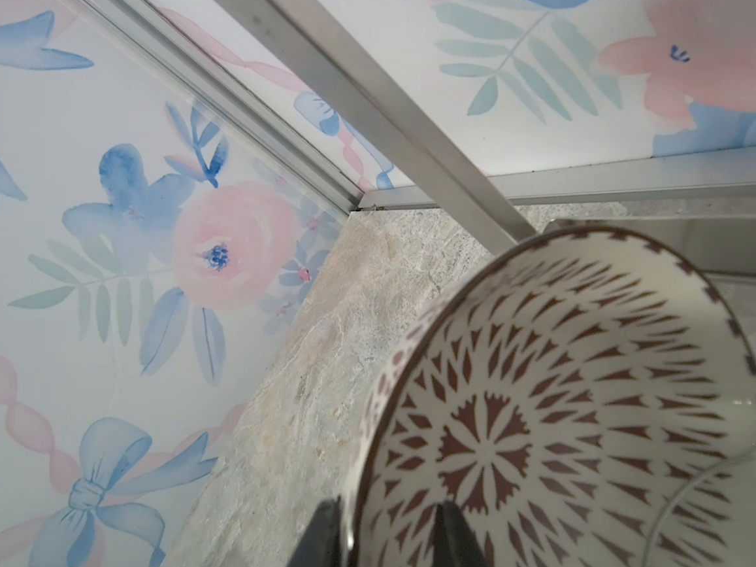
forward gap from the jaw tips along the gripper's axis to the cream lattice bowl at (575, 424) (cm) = 4
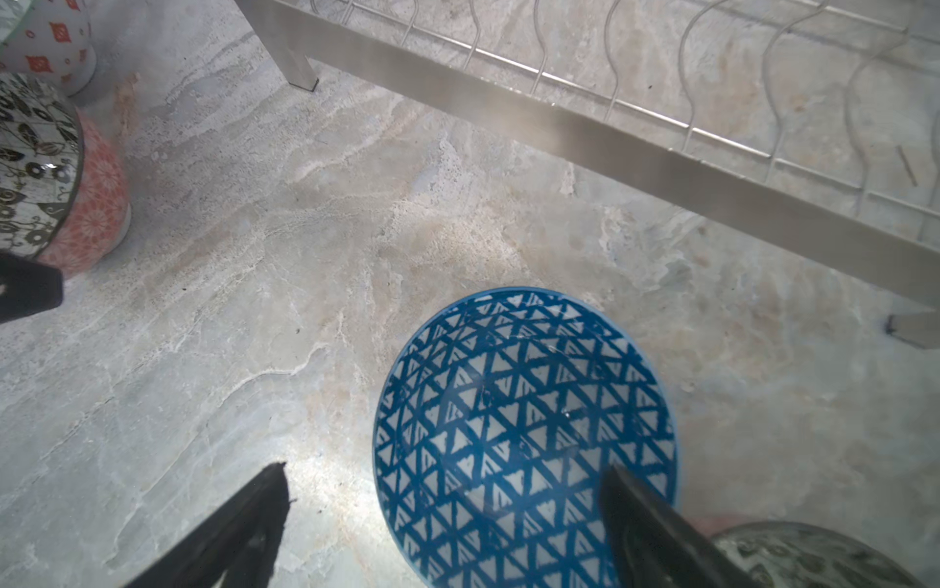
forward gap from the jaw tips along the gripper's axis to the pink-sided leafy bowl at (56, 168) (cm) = 17
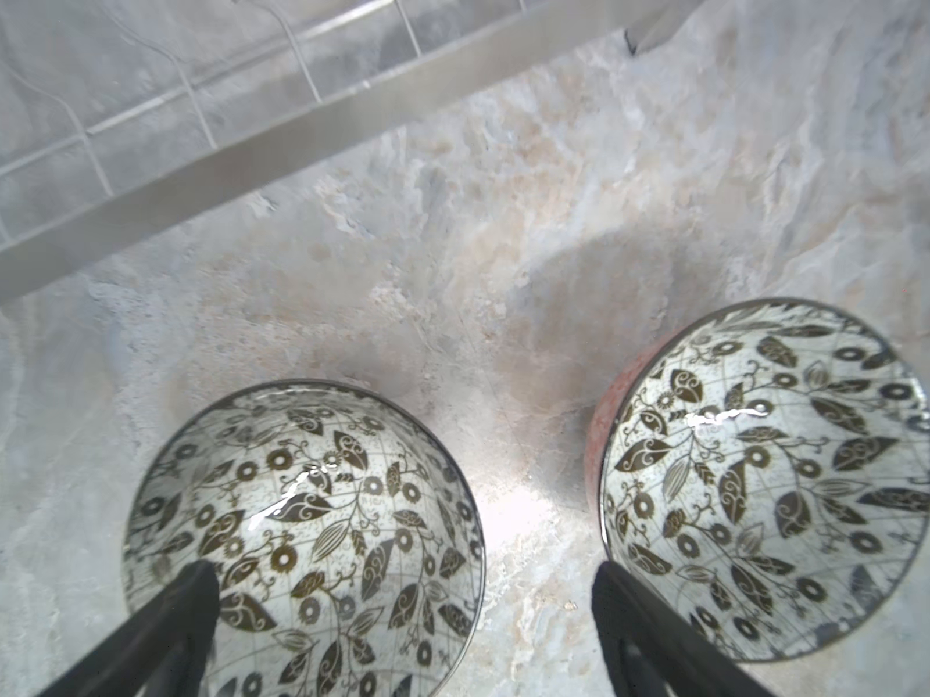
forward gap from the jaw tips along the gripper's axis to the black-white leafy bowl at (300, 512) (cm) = 7
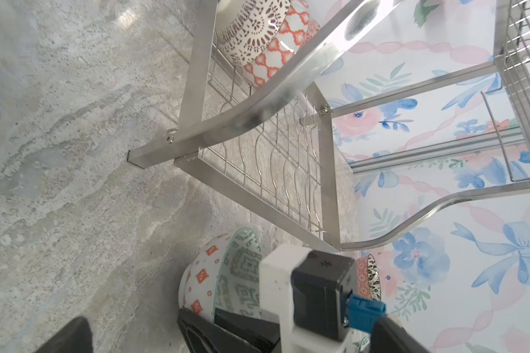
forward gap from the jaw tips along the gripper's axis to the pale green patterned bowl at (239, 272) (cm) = 17
